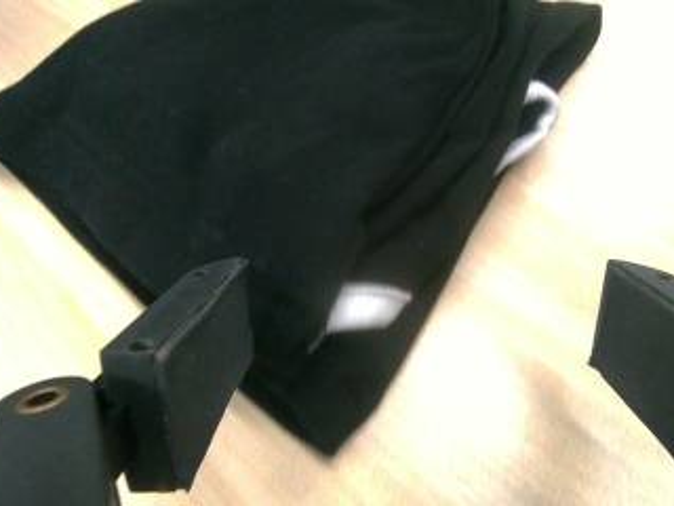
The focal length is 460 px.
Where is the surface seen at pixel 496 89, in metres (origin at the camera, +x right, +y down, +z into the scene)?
(0.054, -0.055, 0.150)

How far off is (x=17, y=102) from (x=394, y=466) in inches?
7.59

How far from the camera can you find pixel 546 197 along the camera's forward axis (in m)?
0.153

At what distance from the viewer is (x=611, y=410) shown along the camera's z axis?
11.5cm

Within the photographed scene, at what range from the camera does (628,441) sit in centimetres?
11.1

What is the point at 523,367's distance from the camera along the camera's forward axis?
0.407 ft

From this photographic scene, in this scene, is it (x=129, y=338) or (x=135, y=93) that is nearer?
(x=129, y=338)

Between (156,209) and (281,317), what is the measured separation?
0.071m

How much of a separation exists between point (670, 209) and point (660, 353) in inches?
3.83

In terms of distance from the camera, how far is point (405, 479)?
0.375ft

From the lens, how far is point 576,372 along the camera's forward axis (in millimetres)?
121

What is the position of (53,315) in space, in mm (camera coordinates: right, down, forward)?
(-90, 20, 155)

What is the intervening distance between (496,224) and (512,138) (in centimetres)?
2.9

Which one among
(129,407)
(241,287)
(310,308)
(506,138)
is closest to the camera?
(129,407)

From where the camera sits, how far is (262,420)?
12.7cm

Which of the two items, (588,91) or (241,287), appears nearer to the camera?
(241,287)

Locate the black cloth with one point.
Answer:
(283, 159)

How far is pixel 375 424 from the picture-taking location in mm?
122
